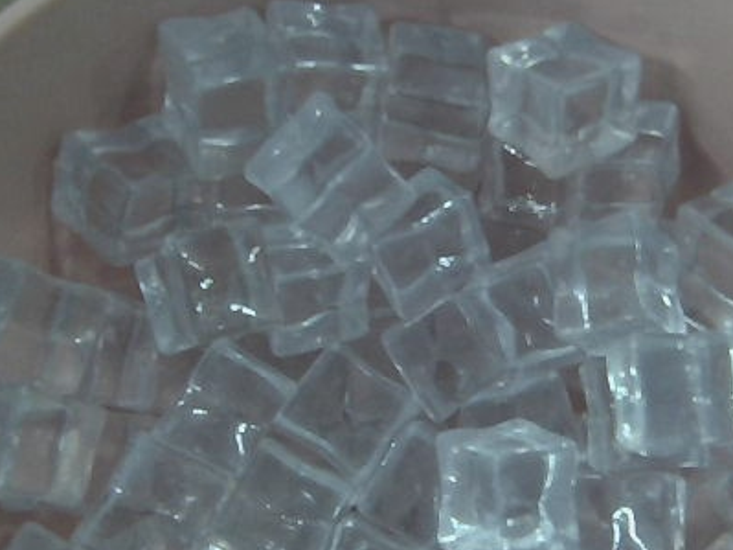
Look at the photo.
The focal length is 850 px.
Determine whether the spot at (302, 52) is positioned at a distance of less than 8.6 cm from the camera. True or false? false
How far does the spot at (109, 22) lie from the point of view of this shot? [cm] The spot at (109, 22) sits about 15.6 cm away.
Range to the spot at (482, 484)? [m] It's about 0.171 m away.
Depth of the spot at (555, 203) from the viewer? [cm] Estimated at 17.9 cm.
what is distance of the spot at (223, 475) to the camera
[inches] That's 7.1 in.
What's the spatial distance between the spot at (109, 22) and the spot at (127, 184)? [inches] Looks like 1.3 in.
